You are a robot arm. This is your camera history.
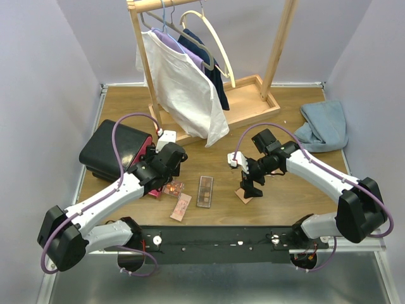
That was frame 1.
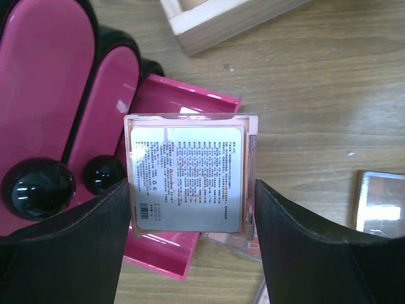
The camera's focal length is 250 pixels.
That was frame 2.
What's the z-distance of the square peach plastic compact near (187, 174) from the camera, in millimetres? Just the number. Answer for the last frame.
134
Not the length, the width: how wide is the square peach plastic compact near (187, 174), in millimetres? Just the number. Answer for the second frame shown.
70
